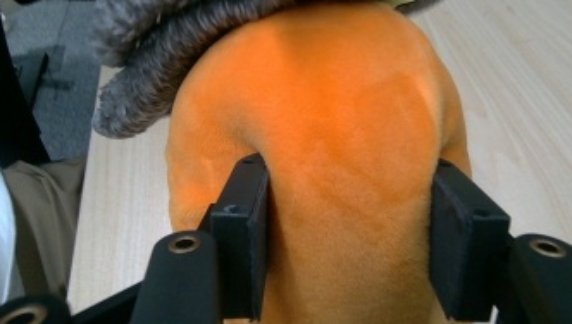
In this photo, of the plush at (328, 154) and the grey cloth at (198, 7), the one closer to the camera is the plush.
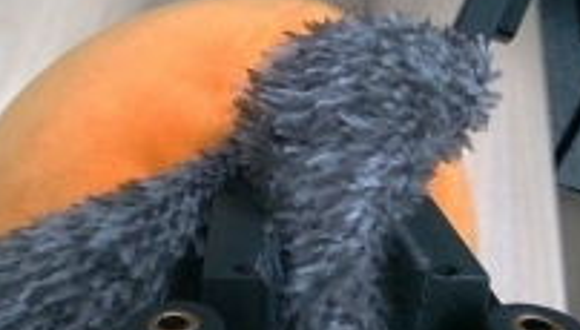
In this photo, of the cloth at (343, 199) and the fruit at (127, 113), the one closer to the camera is the cloth.
